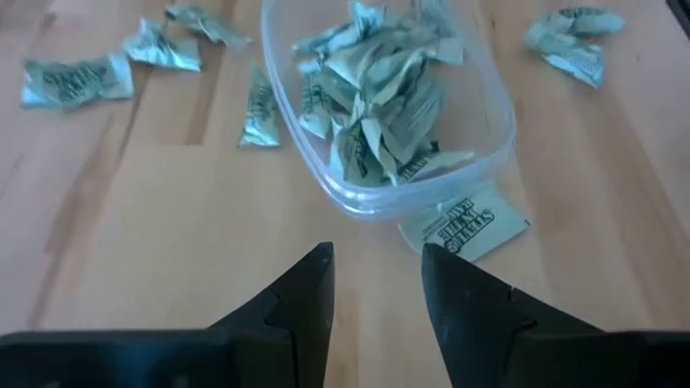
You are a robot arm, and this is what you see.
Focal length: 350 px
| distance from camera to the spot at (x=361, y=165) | 161 mm. |
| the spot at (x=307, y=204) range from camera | 181 mm. |
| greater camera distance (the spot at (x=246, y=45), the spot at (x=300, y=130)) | The spot at (x=246, y=45). |
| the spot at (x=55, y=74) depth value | 200 mm. |
